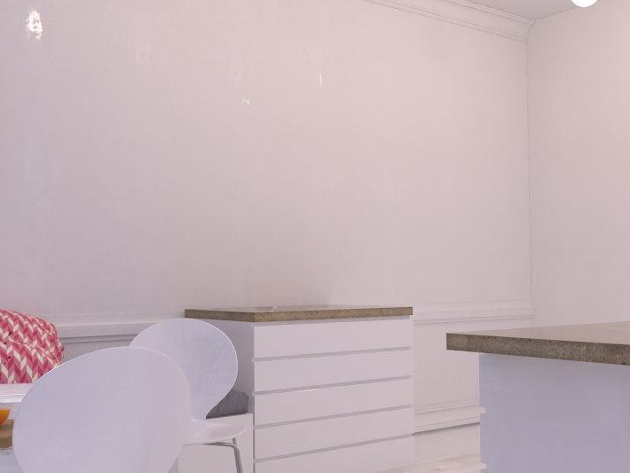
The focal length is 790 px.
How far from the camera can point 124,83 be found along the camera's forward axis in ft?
13.2

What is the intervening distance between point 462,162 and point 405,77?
2.49 ft

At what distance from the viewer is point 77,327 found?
12.4ft

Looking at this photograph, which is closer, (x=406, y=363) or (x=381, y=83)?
(x=406, y=363)

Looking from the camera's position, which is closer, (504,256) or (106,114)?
(106,114)

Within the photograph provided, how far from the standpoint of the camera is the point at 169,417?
183cm

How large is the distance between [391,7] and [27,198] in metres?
2.79

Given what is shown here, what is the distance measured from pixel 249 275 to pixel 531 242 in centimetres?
257

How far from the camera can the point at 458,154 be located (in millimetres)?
5614

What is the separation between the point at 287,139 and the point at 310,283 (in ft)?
2.84

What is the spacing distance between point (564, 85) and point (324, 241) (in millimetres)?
2340

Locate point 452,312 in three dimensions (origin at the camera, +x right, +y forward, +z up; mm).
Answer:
(937, 5461, -525)

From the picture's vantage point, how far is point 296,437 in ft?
12.3

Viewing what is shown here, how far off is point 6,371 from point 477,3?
13.6 feet

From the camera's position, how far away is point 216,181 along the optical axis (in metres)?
4.35

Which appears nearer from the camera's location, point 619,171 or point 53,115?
point 53,115

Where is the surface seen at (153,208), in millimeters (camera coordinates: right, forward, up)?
(-852, 4101, 145)

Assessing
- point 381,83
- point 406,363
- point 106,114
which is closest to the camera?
point 106,114

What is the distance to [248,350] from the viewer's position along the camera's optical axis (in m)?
3.65

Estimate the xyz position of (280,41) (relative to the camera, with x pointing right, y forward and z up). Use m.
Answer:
(-0.20, 4.69, 1.15)

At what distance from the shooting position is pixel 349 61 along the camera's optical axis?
5018 mm

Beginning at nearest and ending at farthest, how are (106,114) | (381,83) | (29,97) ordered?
1. (29,97)
2. (106,114)
3. (381,83)

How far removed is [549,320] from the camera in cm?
591
